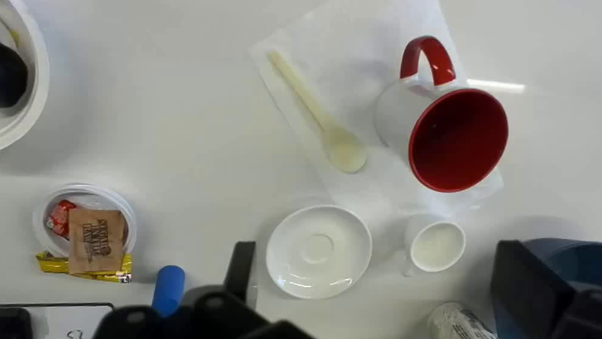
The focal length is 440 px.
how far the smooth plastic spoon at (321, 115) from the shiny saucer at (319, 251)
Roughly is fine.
158 mm
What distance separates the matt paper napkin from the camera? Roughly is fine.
427 mm
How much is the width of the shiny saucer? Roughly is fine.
124 mm
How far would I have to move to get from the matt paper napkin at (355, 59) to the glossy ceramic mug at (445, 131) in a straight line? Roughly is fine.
111 mm
